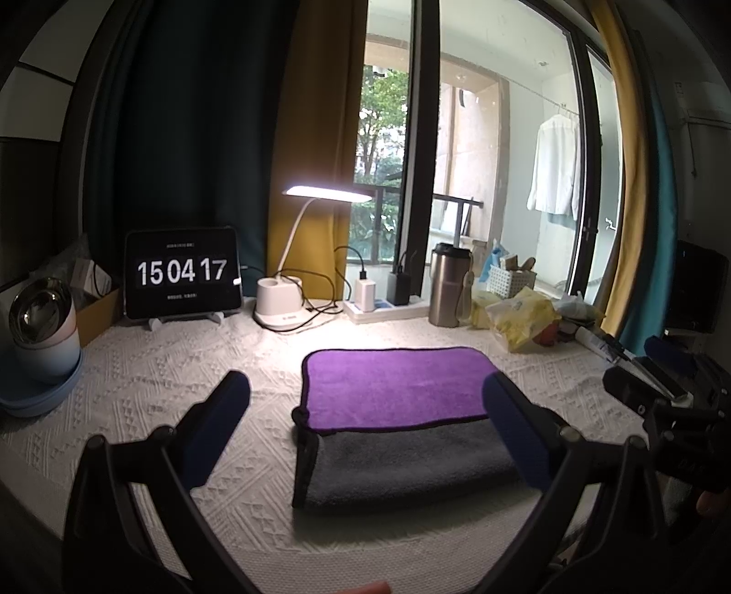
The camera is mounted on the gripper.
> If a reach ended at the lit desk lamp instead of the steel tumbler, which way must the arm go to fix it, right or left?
right
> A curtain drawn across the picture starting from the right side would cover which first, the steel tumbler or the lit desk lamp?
the steel tumbler
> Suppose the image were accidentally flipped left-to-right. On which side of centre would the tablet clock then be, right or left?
right
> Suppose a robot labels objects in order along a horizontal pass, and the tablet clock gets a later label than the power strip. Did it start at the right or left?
right
